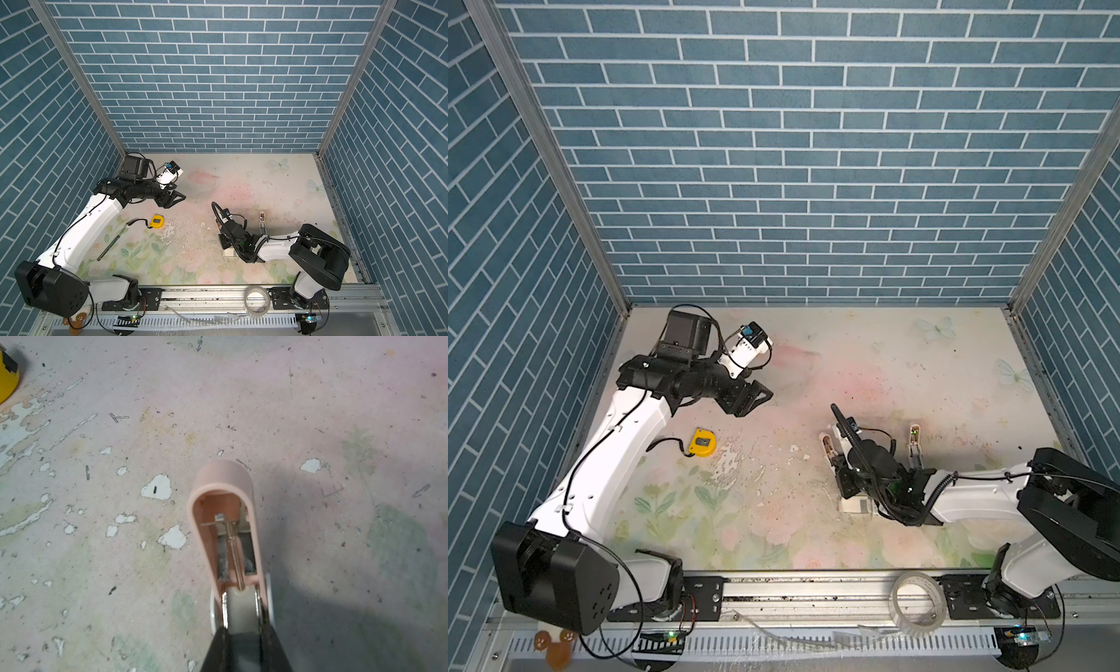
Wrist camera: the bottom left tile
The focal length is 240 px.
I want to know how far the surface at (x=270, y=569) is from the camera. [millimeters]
Depth: 131 mm.

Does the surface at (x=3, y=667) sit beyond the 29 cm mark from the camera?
No.

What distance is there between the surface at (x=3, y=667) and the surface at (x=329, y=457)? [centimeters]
Best guess: 21.8 cm.

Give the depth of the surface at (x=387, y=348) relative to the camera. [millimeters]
169 mm from the camera.

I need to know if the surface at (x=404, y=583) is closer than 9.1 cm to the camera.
No.

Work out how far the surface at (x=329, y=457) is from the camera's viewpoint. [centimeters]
The surface at (x=329, y=457) sits about 14.7 cm away.

